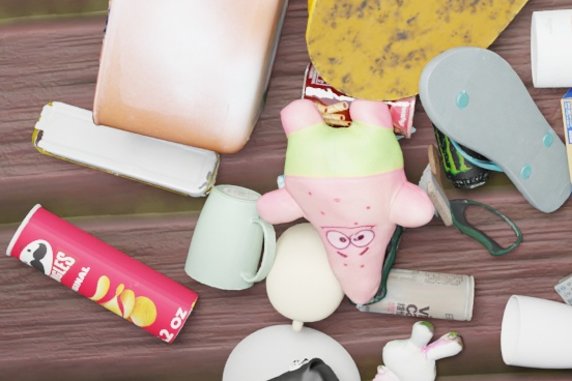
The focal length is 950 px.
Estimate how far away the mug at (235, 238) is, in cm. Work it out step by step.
Edge pixels: (230, 184), (230, 290)
Physical size parallel to the image plane ≈ 12.2 cm
Size in pixels = 290 - 184 = 106 px
Distance from the camera = focal length × physical size / size in pixels = 950 × 12.2 / 106 = 109.3 cm
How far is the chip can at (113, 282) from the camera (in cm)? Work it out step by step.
Edge pixels: (19, 226), (187, 319)
Physical size parallel to the image plane ≈ 23.1 cm
Size in pixels = √((187 - 19)² + (319 - 226)²) = 192 px
Distance from the camera = focal length × physical size / size in pixels = 950 × 23.1 / 192 = 114.3 cm
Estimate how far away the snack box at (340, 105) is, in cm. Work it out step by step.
Edge pixels: (302, 88), (413, 124)
Physical size parallel to the image plane ≈ 12.7 cm
Size in pixels = √((413 - 302)² + (124 - 88)²) = 117 px
Distance from the camera = focal length × physical size / size in pixels = 950 × 12.7 / 117 = 103.1 cm
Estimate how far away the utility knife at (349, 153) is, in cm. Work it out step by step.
Edge pixels: (286, 150), (402, 150)
Physical size parallel to the image plane ≈ 13.3 cm
Size in pixels = 402 - 286 = 116 px
Distance from the camera = focal length × physical size / size in pixels = 950 × 13.3 / 116 = 108.9 cm
